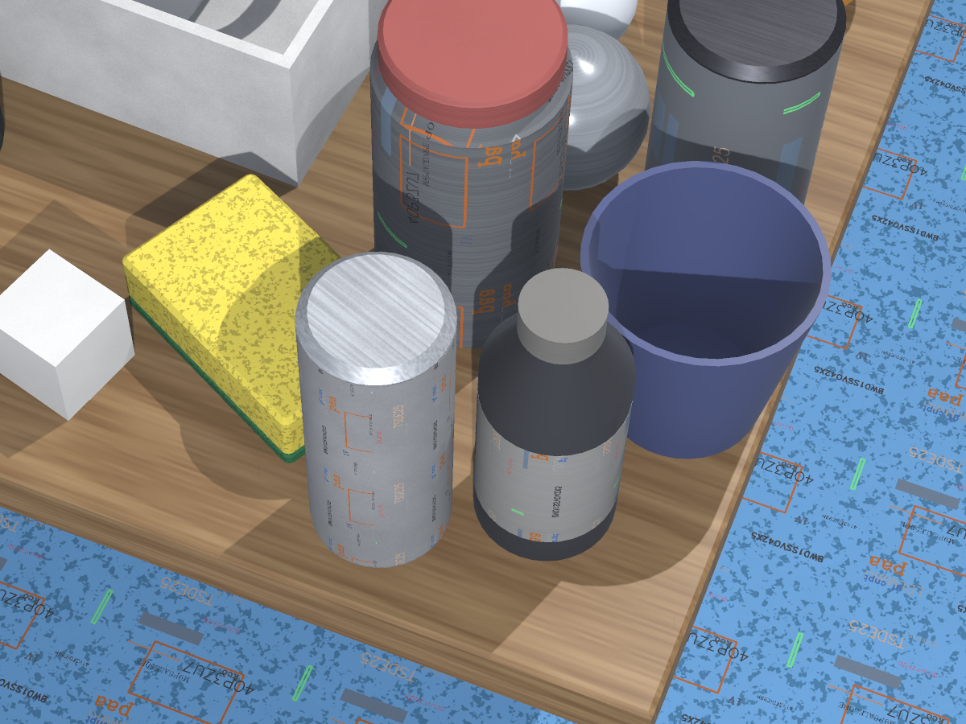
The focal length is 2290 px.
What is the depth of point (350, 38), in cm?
93.4
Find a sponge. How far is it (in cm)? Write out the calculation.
Position in the image: (235, 302)
Edge pixels: (197, 372), (328, 244)
Size in the image = sqrt((328 - 197)^2 + (372 - 244)^2) = 183 px
Real size: about 7.1 cm
Depth = focal length * real size / size in the image = 2290 * 7.1 / 183 = 88.8 cm
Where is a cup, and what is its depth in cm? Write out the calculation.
Position in the image: (705, 297)
Edge pixels: (678, 163), (751, 428)
Size in the image = sqrt((751 - 678)^2 + (428 - 163)^2) = 275 px
Real size: about 10.5 cm
Depth = focal length * real size / size in the image = 2290 * 10.5 / 275 = 87.4 cm
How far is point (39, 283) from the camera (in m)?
0.865
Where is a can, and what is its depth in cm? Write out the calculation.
Position in the image: (377, 405)
Edge pixels: (302, 409), (454, 409)
Size in the image = 454 - 302 = 152 px
Real size: about 5.2 cm
Depth = focal length * real size / size in the image = 2290 * 5.2 / 152 = 78.3 cm
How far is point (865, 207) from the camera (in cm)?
202.8
